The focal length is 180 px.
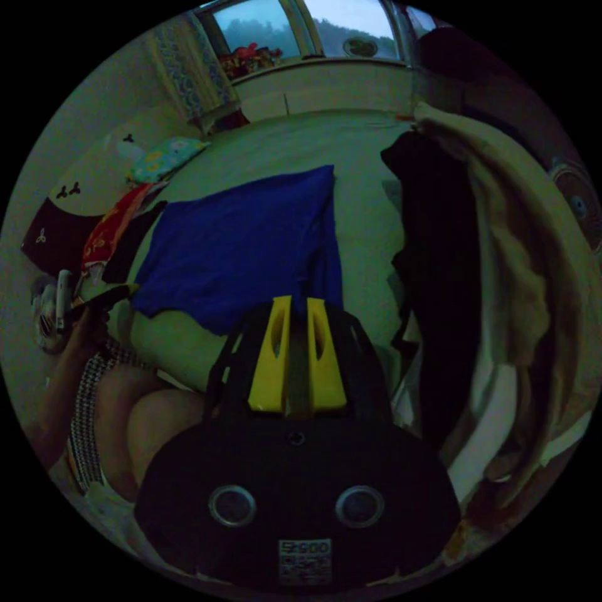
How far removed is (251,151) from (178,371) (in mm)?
1063

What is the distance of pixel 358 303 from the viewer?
0.275 meters

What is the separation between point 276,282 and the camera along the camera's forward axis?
0.315 metres

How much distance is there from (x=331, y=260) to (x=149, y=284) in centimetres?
53.2

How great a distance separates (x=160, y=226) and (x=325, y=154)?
0.704 meters

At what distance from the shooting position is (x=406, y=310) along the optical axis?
0.799 ft

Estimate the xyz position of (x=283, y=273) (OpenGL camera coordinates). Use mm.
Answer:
(-36, 58, -318)

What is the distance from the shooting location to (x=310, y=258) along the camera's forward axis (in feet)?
0.961

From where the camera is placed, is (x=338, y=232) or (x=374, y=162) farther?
(x=374, y=162)

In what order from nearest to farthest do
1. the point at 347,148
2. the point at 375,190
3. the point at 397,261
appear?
1. the point at 397,261
2. the point at 375,190
3. the point at 347,148

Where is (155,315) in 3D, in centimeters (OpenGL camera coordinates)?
(-39.0, -2.8, -37.0)

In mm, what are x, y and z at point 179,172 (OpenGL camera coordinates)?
(-1075, 1155, -1034)

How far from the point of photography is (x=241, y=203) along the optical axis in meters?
0.455

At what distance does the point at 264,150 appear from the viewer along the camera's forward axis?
2.227ft

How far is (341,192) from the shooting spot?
394mm

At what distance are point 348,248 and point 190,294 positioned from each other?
355 millimetres

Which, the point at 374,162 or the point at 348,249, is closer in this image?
the point at 348,249

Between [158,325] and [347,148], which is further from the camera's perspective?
[347,148]

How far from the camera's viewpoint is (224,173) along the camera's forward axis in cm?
64.5

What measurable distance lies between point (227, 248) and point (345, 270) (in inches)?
10.94

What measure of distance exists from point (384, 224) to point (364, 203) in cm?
8.2

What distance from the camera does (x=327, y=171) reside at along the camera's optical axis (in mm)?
402

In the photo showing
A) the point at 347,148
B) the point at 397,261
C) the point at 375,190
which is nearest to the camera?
the point at 397,261
